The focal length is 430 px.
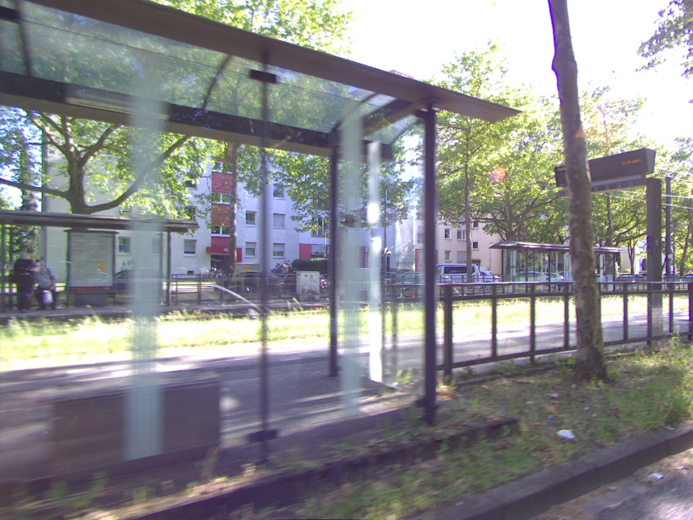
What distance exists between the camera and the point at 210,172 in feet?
121

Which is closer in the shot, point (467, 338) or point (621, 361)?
point (621, 361)

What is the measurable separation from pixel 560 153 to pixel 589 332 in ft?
6.37

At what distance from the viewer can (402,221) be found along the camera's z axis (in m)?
46.0

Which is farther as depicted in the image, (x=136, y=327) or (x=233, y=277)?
(x=233, y=277)

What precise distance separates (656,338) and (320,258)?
3191cm

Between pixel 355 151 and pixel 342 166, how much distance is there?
162 millimetres

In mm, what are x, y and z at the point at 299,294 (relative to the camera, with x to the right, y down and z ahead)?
(-1712, 1209, 15266)

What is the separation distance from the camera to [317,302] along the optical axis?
13.4 meters

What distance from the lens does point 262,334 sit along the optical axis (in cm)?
859

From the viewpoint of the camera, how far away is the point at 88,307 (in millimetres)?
10422

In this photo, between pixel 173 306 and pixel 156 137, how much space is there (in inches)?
381

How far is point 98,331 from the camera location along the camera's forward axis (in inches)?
293

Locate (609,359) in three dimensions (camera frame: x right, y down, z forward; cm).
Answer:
(334, 122, 562)

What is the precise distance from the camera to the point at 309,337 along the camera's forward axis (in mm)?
8270

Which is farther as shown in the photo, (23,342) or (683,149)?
(683,149)

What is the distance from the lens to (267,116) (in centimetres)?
252

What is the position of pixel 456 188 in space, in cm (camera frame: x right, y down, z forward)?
(875, -552, 3479)

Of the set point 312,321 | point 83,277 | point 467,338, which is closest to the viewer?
point 467,338

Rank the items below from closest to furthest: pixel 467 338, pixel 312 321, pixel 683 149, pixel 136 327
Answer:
pixel 467 338 < pixel 136 327 < pixel 312 321 < pixel 683 149

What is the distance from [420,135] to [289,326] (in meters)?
6.55

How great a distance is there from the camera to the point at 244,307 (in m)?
12.2

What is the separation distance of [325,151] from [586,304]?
3.32 metres
